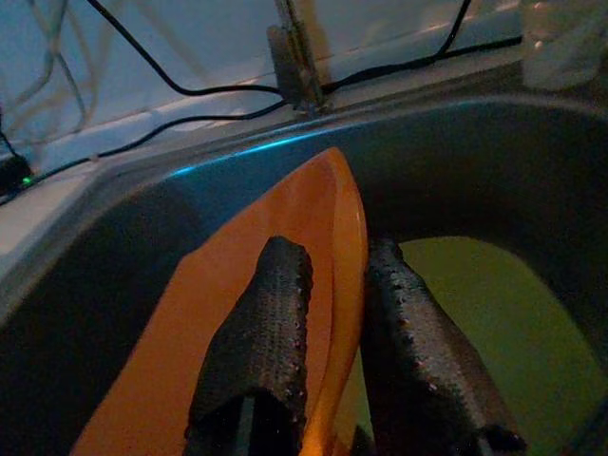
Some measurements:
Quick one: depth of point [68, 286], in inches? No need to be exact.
13 in
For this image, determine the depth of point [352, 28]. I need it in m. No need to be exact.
0.42 m
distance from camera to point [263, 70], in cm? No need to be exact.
45 cm
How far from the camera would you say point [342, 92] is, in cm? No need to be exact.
43 cm
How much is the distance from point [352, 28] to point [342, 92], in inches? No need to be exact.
3 in
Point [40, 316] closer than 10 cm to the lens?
no
